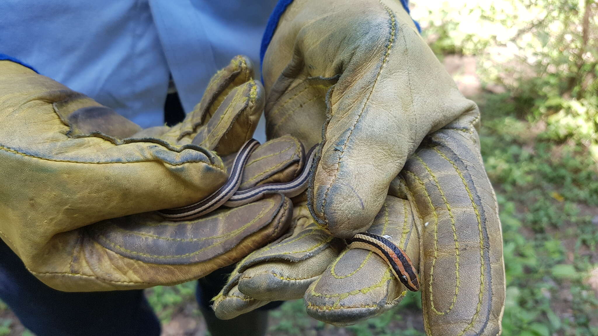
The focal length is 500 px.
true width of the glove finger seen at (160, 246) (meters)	0.037
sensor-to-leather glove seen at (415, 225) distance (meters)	0.239
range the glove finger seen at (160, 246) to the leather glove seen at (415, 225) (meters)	0.129
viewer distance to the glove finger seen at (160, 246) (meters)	0.254
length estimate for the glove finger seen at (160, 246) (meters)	0.133
